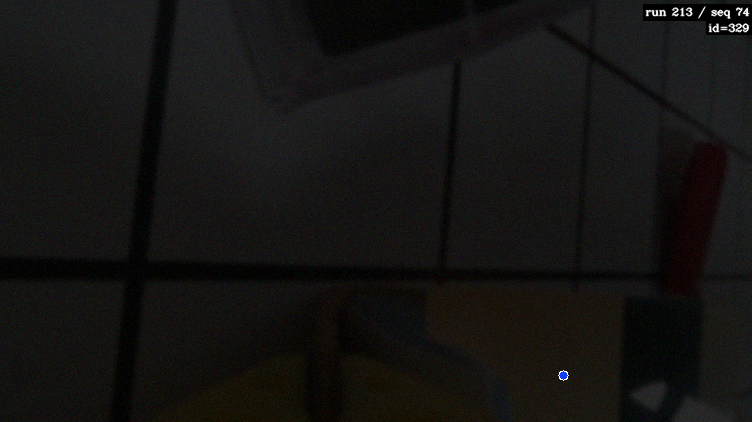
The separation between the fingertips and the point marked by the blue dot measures 42 mm.
